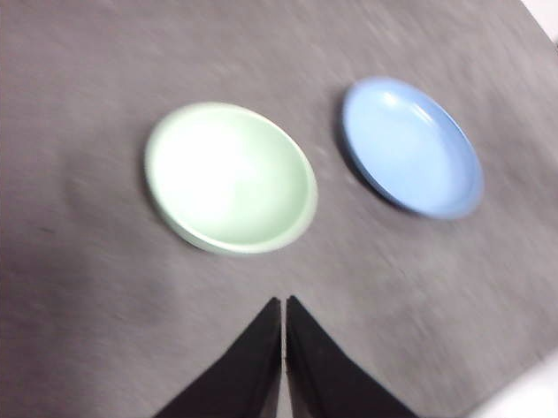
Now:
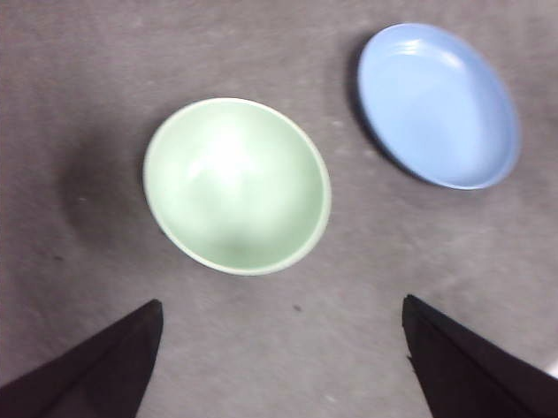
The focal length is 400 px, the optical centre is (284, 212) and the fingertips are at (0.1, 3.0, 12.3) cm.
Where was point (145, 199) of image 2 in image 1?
[145, 183]
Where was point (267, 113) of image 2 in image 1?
[268, 127]
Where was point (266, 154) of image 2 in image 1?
[262, 163]
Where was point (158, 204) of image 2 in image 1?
[158, 182]
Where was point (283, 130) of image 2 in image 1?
[280, 143]
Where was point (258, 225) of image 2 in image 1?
[246, 220]
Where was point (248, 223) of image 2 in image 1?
[237, 217]
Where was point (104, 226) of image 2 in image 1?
[100, 208]
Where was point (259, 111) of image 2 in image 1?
[260, 124]
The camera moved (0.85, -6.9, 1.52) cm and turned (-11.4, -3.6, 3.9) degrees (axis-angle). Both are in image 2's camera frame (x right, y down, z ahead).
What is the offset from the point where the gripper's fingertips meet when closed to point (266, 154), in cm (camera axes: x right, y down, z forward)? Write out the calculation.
Same point in image 1: (262, 163)
Lens distortion: small
Corrected for the turn = (262, 163) rotated by (11.4, 3.6, -3.9) degrees = (281, 80)
Parallax in y = 80 - 154 = -74 px
Pixels from centre = 80 - 212 = -132 px
Depth = (focal length * move down - pixels from centre * move ahead) / parallax = (400 * (-6.9) - (-132) * 1.52) / (-74) = (-2760 - (-200.64)) / (-74) = -2559.36 / (-74) = 34.6 cm
Right of the camera = (x - centre x) * depth / focal length = (266 - 284) * 34.6 / 400 = -1.6 cm
Down from the camera = (y - centre y) * depth / focal length = (154 - 212) * 34.6 / 400 = -5.0 cm
Offset = (right, down, depth) - fingertips = (-1.6, -5.0, 34.6) - (0.1, 3.0, 12.3) = (-1.7, -8.0, 22.3) cm
Between the fingers? no
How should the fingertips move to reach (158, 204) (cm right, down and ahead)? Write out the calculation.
Same point in image 1: (158, 182)
Lens distortion: small
Corrected for the turn = (158, 182) rotated by (11.4, 3.6, -3.9) degrees = (177, 109)
Parallax in y = 109 - 204 = -95 px
Pixels from centre = 109 - 212 = -103 px
Depth = (focal length * move down - pixels from centre * move ahead) / parallax = (400 * (-6.9) - (-103) * 1.52) / (-95) = (-2760 - (-156.56)) / (-95) = -2603.44 / (-95) = 27.4 cm
Right of the camera = (x - centre x) * depth / focal length = (158 - 284) * 27.4 / 400 = -8.6 cm
Down from the camera = (y - centre y) * depth / focal length = (204 - 212) * 27.4 / 400 = -0.5 cm
Offset = (right, down, depth) - fingertips = (-8.6, -0.5, 27.4) - (0.1, 3.0, 12.3) = (-8.7, -3.5, 15.1) cm
Between the fingers? no
